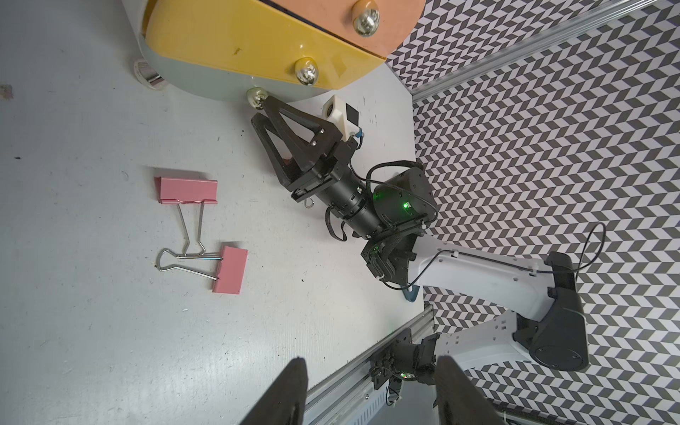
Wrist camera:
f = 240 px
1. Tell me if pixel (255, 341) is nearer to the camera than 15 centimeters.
No
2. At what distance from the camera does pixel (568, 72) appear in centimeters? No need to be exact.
~65 centimeters
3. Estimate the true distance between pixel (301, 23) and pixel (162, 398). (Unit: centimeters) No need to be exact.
~34 centimeters
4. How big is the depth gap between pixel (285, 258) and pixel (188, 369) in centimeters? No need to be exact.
~11 centimeters
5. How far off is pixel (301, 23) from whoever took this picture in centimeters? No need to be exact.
~17 centimeters
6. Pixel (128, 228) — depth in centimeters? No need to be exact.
~22 centimeters
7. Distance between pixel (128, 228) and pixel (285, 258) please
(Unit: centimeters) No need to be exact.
~18 centimeters
